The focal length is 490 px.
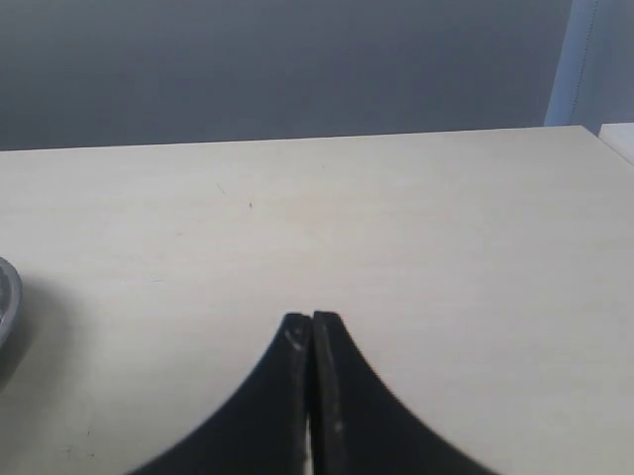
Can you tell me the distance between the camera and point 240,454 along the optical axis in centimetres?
6.2

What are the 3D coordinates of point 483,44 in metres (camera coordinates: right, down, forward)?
(0.284, -0.294, 0.831)

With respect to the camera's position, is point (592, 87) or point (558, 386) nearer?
point (558, 386)

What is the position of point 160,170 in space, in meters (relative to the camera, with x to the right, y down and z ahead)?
(-0.177, -0.054, 0.561)

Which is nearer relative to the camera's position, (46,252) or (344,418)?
(344,418)

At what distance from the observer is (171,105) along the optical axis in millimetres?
876

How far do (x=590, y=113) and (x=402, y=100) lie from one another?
320 mm

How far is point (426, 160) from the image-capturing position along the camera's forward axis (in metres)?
0.558

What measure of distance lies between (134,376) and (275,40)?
0.636 meters

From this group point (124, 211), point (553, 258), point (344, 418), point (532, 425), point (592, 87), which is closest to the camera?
point (344, 418)

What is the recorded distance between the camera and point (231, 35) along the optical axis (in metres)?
0.801

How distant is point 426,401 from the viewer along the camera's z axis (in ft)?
0.968

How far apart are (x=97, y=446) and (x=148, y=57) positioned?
68.8cm

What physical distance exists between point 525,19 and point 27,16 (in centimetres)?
79.2

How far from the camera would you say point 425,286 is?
379 mm

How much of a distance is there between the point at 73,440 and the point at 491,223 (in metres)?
0.364

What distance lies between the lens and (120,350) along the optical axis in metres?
0.336

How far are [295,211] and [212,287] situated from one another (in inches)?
4.96

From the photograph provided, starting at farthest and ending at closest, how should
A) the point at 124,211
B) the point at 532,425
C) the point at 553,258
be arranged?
the point at 124,211 > the point at 553,258 > the point at 532,425

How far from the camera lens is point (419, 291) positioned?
0.375 metres

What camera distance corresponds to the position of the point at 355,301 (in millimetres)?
369

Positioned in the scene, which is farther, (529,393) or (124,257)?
(124,257)

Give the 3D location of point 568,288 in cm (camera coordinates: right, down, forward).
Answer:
(19.0, 5.3, 37.1)
